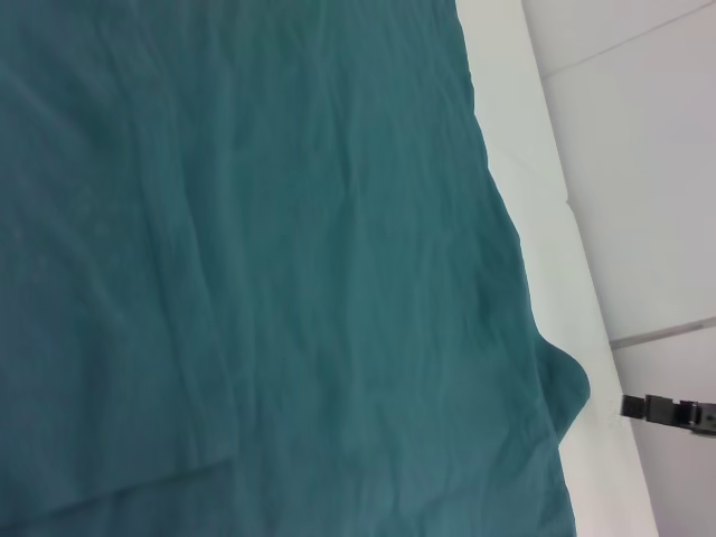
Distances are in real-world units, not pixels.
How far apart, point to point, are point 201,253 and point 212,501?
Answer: 9.5cm.
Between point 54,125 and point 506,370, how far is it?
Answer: 36.7cm.
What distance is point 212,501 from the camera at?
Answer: 24.2cm.
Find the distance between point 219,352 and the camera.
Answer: 26.6cm.
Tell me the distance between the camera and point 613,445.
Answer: 71.7cm.
